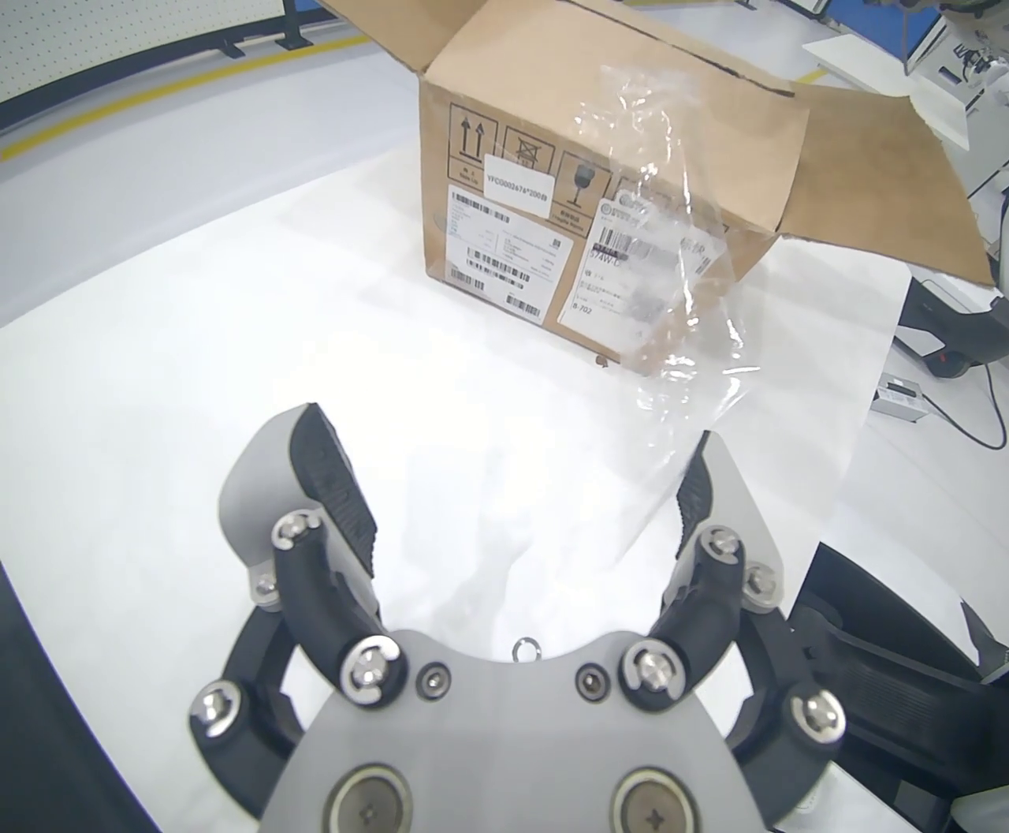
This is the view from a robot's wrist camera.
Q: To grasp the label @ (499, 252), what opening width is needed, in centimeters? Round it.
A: I'd estimate 10 centimeters.
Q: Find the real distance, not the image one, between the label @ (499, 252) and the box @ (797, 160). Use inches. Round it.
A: Estimated: 8 inches.
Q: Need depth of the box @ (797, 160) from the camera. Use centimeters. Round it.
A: 24 centimeters from the camera.
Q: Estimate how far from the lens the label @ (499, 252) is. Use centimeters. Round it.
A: The camera is 30 centimeters from the label @ (499, 252).
